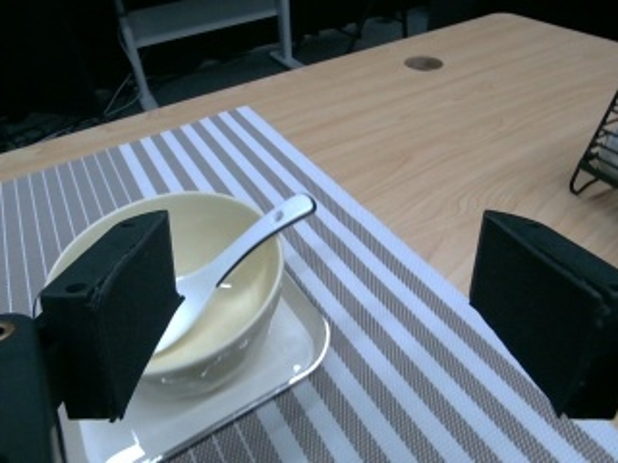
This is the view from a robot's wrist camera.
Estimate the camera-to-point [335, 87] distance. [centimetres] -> Around 51.9 cm.
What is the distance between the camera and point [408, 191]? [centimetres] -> Roughly 36.3 cm.
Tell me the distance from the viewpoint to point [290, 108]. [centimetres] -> The depth is 48.2 cm.
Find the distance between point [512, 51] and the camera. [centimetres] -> It's about 58.2 cm away.
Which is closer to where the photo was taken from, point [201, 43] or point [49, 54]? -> The closer one is point [49, 54].
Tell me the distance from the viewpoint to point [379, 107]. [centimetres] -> It's about 47.9 cm away.
